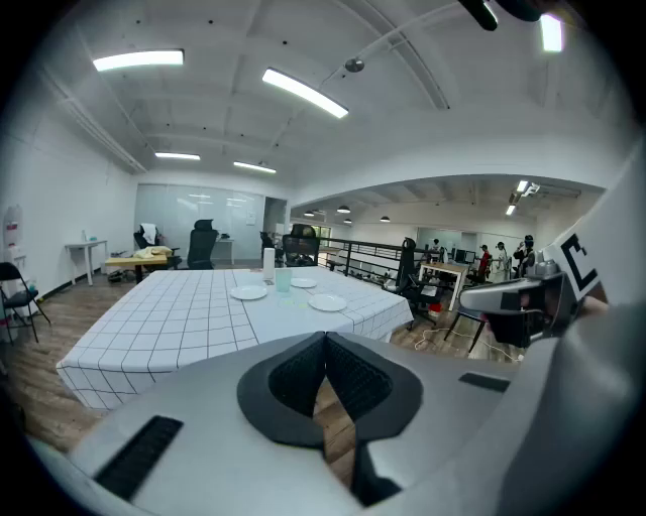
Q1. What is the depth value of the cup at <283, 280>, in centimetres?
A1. 67.0

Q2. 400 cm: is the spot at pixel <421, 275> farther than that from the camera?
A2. no

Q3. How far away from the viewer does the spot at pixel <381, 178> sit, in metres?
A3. 2.750

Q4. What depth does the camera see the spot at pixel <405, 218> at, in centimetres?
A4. 578.8

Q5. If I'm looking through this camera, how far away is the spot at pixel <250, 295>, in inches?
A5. 23.5

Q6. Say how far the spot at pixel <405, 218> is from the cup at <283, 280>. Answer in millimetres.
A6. 6467

